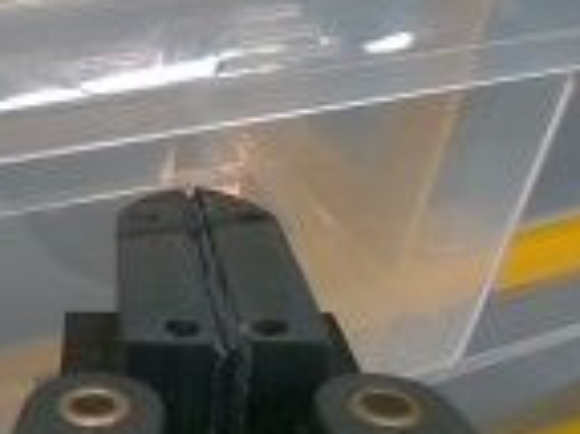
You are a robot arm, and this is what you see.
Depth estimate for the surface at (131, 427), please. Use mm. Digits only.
70

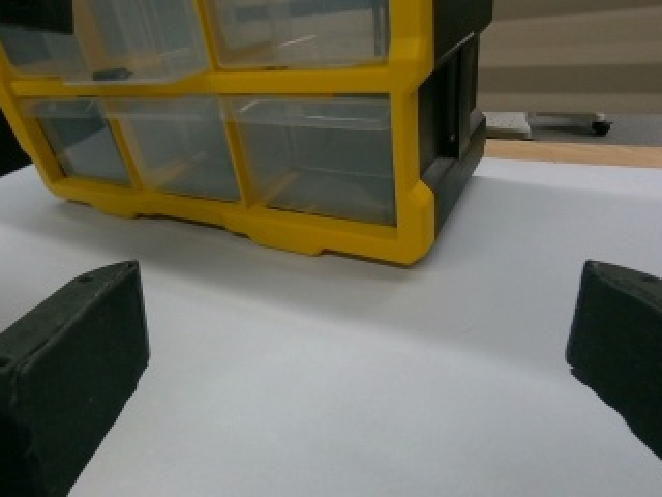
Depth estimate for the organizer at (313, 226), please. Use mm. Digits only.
292

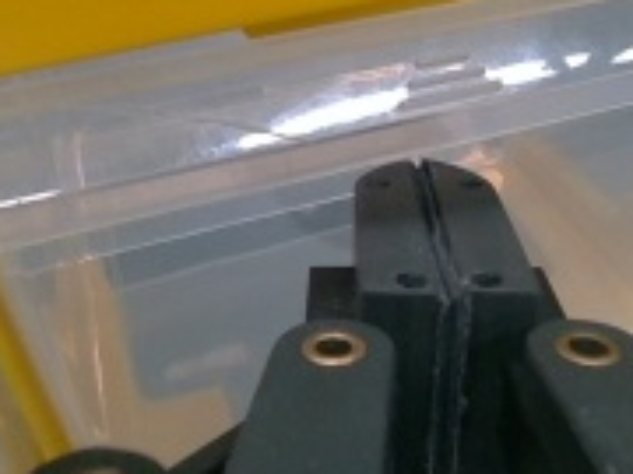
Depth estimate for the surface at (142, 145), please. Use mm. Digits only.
92

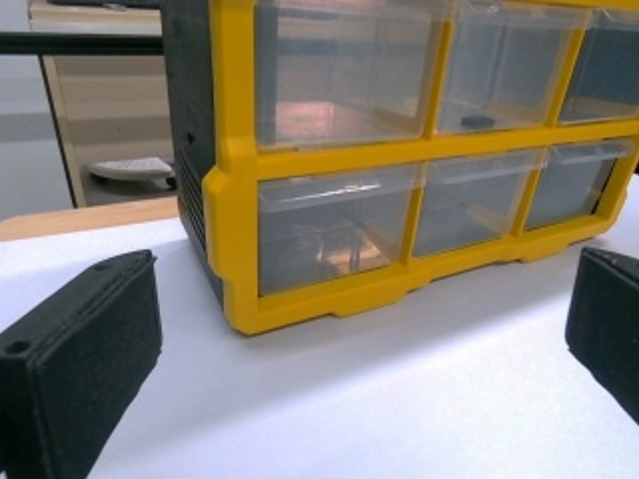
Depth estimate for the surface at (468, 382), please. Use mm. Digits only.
259

